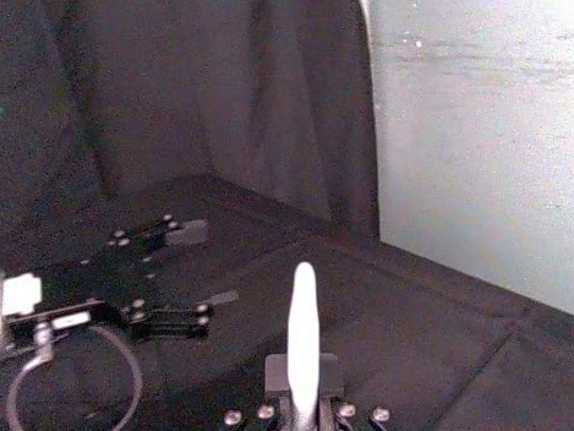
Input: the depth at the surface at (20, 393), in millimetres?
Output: Approximately 413 millimeters.
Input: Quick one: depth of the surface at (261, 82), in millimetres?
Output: Approximately 822 millimeters.
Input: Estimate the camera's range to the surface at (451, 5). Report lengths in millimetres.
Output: Approximately 708 millimeters.
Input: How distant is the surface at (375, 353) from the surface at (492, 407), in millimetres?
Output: Approximately 98 millimeters.
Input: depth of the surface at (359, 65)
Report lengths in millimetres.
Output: Approximately 817 millimeters.
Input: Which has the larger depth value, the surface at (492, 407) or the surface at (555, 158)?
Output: The surface at (555, 158).
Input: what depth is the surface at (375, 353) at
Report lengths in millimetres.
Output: Approximately 422 millimeters.
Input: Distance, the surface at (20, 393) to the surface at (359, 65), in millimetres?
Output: Approximately 676 millimeters.
